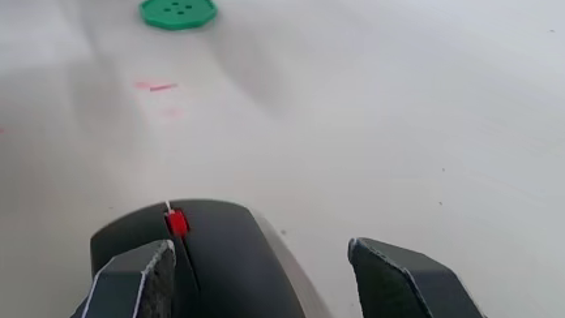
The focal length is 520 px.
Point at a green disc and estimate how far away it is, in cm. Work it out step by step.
Pixel: (176, 11)
Edge pixels: (140, 14), (216, 6)
Size in pixels = √((216 - 140)² + (14 - 6)²) = 76 px
Actual size ≈ 4.8 cm
Distance = focal length · actual size / size in pixels = 520 · 4.8 / 76 = 32.8 cm
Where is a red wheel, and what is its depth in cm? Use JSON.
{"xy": [176, 224], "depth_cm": 16.3}
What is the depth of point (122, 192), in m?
0.216
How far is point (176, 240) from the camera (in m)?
0.159
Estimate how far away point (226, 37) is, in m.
0.312
